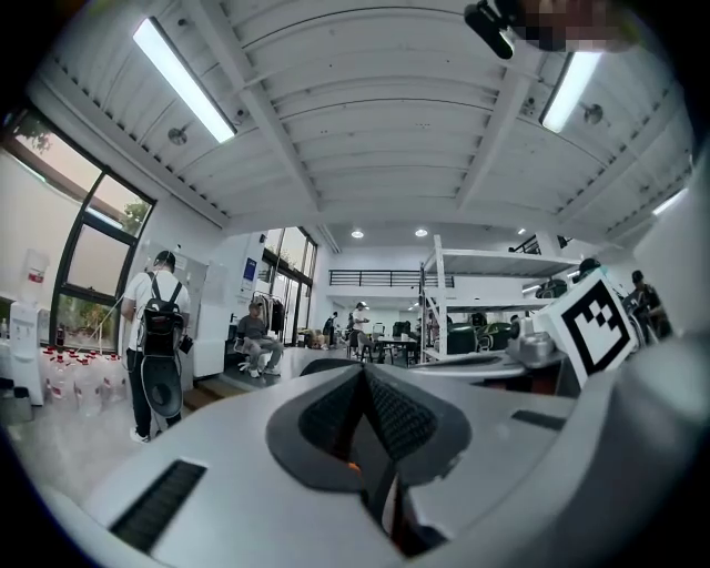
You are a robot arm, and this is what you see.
**Distance of point (324, 132) from the lens?**
~1.27m.

**From the camera, how far is point (320, 367)?**
~0.61m.

**Point (374, 127) from point (482, 351), distance?**
~2.23m.

**If you measured from the camera, would point (482, 351) or point (468, 172) be closer?**
Point (482, 351).

